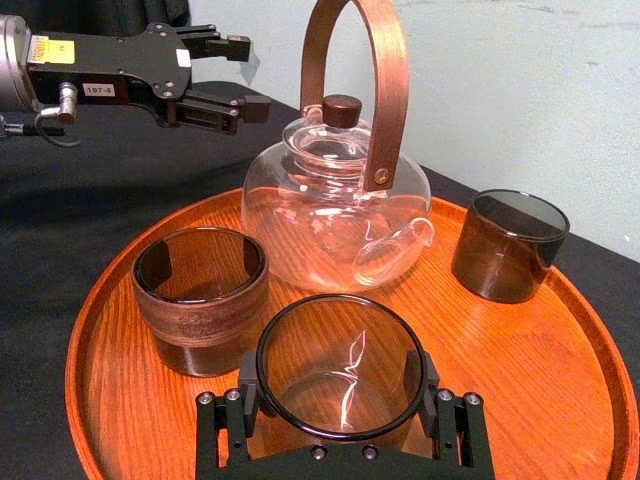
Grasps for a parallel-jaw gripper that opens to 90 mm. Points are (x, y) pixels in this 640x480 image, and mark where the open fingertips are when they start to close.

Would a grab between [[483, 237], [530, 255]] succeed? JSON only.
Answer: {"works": false, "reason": "too_narrow"}

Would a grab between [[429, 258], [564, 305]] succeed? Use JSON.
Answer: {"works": false, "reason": "slips"}

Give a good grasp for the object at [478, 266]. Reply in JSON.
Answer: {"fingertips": [[448, 227], [570, 265]]}

